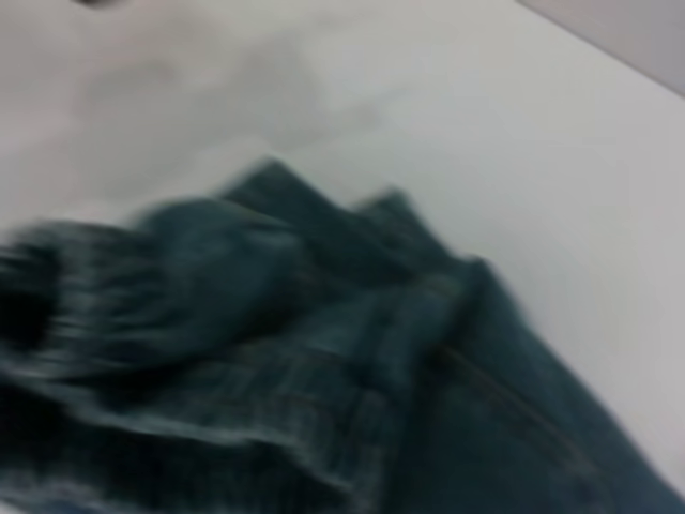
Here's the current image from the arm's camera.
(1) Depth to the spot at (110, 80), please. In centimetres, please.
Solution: Around 38.6 centimetres.
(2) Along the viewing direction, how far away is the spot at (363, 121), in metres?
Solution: 0.369 metres or so.
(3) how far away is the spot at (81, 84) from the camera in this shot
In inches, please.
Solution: Maybe 15.2 inches.
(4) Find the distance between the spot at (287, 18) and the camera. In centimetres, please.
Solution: About 40.6 centimetres.
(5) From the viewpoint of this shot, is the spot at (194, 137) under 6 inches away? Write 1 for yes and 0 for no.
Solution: 0
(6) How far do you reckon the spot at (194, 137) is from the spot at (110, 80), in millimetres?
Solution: Roughly 71 millimetres.
